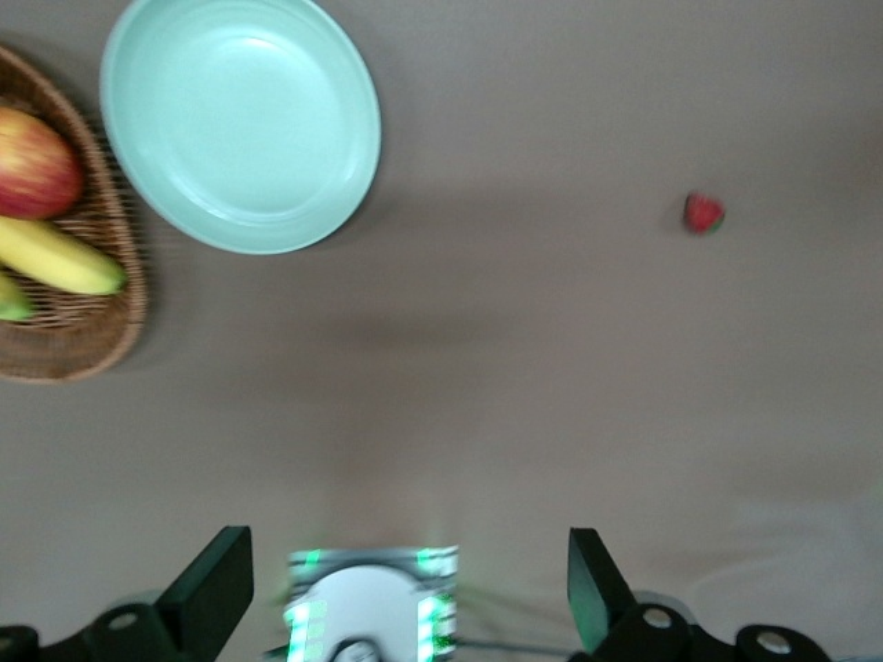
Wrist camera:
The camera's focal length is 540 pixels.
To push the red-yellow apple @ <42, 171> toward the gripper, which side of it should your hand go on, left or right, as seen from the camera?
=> left
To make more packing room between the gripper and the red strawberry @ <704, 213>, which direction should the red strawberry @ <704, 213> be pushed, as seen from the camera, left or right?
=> right
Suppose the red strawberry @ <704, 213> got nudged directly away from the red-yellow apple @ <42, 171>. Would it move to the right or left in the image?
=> right
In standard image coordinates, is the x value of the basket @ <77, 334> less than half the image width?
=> yes
